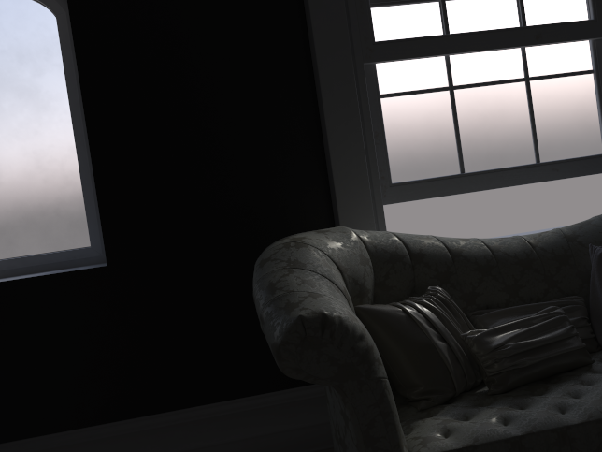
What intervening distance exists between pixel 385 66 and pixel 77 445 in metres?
2.40

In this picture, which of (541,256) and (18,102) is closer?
(541,256)

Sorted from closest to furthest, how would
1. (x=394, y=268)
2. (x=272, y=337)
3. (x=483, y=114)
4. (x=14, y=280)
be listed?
(x=272, y=337), (x=394, y=268), (x=14, y=280), (x=483, y=114)

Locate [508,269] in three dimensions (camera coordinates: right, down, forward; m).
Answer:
(0.93, 0.19, 3.67)

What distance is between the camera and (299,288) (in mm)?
2803

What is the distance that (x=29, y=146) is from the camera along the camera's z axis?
4361 millimetres

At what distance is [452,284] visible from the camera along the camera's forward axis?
11.8 ft

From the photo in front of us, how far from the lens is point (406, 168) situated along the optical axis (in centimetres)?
426

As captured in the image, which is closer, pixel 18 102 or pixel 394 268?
pixel 394 268

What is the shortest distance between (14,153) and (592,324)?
296cm

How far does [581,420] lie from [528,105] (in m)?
2.09

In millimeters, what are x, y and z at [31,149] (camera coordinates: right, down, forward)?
(-1376, -394, 4361)

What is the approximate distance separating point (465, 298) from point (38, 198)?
225 centimetres

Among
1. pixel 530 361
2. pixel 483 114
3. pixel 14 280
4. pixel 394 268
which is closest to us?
pixel 530 361

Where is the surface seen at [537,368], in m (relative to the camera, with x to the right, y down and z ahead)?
(0.91, 0.54, 3.12)

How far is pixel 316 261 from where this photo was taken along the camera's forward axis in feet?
10.2

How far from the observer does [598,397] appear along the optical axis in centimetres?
285

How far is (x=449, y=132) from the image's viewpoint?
4.28 meters

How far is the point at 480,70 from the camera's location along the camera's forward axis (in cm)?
430

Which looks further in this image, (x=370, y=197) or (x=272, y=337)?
(x=370, y=197)

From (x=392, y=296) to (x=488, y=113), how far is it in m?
1.35

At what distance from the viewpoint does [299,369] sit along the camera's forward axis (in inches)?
100

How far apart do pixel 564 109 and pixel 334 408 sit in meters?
2.37
